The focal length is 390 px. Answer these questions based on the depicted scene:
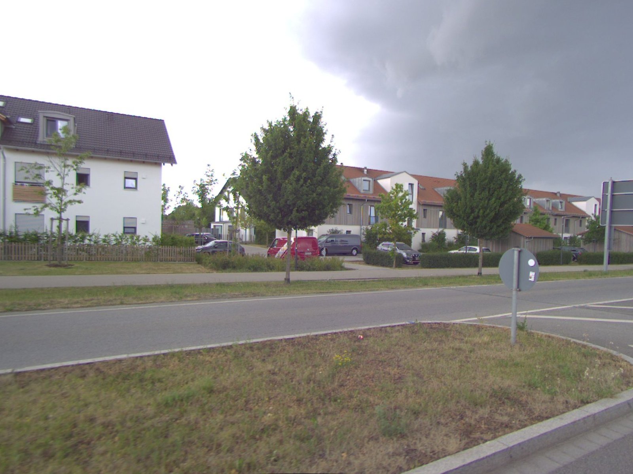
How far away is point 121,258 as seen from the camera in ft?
68.2

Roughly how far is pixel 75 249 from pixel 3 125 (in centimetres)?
914

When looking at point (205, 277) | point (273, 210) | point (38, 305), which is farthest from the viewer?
point (205, 277)

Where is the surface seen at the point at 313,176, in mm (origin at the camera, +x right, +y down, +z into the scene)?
(-101, -2082, 14038)

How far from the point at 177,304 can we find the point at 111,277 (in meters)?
8.10

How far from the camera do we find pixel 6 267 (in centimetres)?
1576

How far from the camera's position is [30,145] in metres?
22.0

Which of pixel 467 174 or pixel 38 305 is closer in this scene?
pixel 38 305

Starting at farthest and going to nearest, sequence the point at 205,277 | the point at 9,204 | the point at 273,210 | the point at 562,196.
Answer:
1. the point at 562,196
2. the point at 9,204
3. the point at 205,277
4. the point at 273,210

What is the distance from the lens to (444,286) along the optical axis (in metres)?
12.3

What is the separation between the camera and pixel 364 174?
44357 millimetres

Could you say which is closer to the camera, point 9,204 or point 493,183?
point 493,183

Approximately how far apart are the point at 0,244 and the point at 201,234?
14.5 meters

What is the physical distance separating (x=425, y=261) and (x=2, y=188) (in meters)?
26.5

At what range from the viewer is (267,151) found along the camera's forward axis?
14.2 metres

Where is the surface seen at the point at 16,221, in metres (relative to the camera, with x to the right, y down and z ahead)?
(-17.56, -0.91, 22.36)

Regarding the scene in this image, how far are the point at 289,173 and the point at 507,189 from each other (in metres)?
12.8

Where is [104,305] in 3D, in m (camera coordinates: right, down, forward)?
(-4.31, 1.34, 7.81)

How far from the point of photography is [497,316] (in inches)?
308

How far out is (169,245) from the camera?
22993 mm

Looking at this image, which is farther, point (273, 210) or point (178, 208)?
point (178, 208)

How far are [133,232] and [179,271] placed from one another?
10.3 m

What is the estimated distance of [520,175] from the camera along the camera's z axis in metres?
20.3
